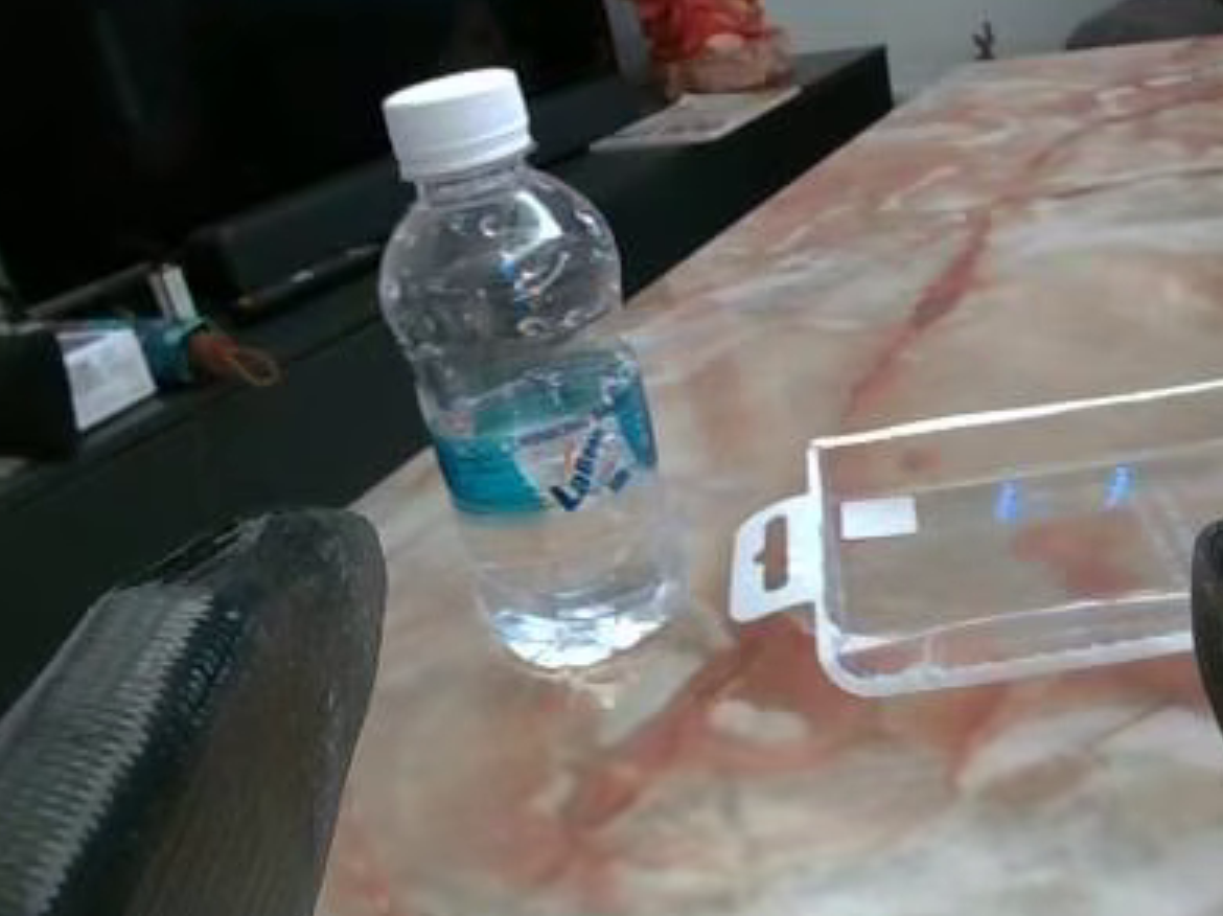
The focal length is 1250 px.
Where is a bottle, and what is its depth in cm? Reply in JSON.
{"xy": [506, 258], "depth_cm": 25.8}
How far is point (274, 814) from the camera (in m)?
0.077
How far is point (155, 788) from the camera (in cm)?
6.1
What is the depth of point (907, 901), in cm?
20.8
